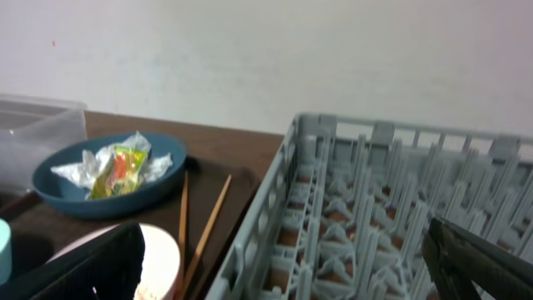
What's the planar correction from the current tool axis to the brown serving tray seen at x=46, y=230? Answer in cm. 29.3 cm to the left, 17.9 cm down
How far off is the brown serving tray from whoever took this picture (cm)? Around 35.5 cm
